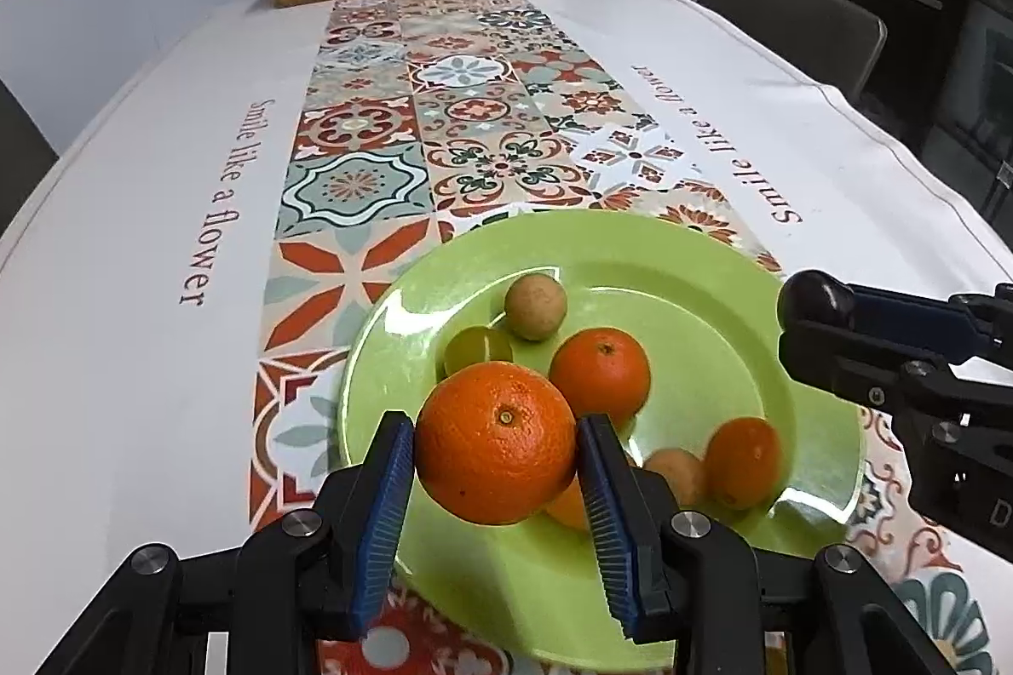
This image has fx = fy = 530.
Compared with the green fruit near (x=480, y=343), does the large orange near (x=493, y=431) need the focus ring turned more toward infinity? no
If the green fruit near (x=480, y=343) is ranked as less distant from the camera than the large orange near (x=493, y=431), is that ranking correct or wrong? wrong
